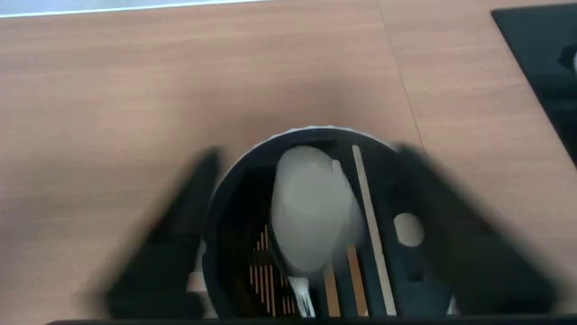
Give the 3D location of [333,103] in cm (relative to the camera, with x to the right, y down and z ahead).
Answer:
(6.2, -8.5, 40.8)

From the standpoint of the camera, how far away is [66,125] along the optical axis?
15.59 inches

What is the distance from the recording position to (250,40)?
459mm

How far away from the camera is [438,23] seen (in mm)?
454

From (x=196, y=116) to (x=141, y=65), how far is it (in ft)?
0.44

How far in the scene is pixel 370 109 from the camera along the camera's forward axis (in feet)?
1.32

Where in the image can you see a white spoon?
(310, 217)

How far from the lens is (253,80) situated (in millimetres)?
425

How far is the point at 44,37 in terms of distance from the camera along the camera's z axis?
18.09 inches

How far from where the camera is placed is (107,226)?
1.118ft

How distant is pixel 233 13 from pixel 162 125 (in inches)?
9.02

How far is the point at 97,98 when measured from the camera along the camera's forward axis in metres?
0.41

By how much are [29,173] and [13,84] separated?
0.16 meters

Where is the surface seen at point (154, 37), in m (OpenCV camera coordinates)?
(-0.213, -0.202, 0.462)

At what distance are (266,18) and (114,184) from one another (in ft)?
1.11
